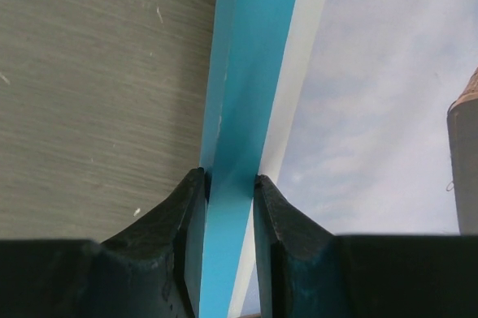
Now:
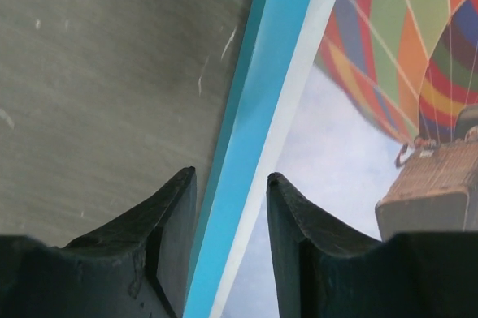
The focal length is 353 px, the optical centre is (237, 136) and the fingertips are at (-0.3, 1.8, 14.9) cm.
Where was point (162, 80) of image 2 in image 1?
[123, 17]
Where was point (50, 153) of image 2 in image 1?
[47, 104]
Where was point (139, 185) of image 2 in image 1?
[133, 127]
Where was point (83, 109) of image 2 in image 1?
[61, 57]
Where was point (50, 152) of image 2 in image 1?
[47, 103]
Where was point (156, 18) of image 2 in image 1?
out of view
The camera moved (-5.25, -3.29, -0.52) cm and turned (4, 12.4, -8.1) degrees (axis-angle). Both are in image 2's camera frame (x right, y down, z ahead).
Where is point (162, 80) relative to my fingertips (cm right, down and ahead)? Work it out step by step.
Match in image 1: (123, 17)
Lens distortion: small
With the camera's turn undone = (123, 17) rotated by (-4, -12.4, 8.1) degrees = (53, 13)
Parallax in x = 53 − 162 = -109 px
Pixels from centre = 53 − 237 = -184 px
Depth = (focal length × move right − pixels from centre × move ahead) / parallax = (353 × (-5.25) − (-184) × (-0.52)) / (-109) = (-1853.25 − 95.68) / (-109) = -1948.93 / (-109) = 17.9 cm
Right of the camera = (x − centre x) × depth / focal length = (162 − 237) × 17.9 / 353 = -3.8 cm
Down from the camera = (y − centre y) × depth / focal length = (80 − 136) × 17.9 / 353 = -2.8 cm
Offset = (right, down, depth) − fingertips = (-3.8, -2.8, 17.9) − (-0.3, 1.8, 14.9) = (-3.5, -4.6, 3.0) cm
Between the fingers? no
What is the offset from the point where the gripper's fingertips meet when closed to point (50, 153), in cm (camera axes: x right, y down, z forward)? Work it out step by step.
Match in image 1: (47, 104)
Lens distortion: small
With the camera's turn undone = (47, 104) rotated by (-4, -12.4, 8.1) degrees = (-58, 89)
Parallax in x = -58 − 50 = -108 px
Pixels from centre = -58 − 237 = -295 px
Depth = (focal length × move right − pixels from centre × move ahead) / parallax = (353 × (-5.25) − (-295) × (-0.52)) / (-108) = (-1853.25 − 153.4) / (-108) = -2006.65 / (-108) = 18.6 cm
Right of the camera = (x − centre x) × depth / focal length = (50 − 237) × 18.6 / 353 = -9.9 cm
Down from the camera = (y − centre y) × depth / focal length = (153 − 136) × 18.6 / 353 = 0.9 cm
Offset = (right, down, depth) − fingertips = (-9.9, 0.9, 18.6) − (-0.3, 1.8, 14.9) = (-9.6, -0.9, 3.7) cm
Between the fingers? no
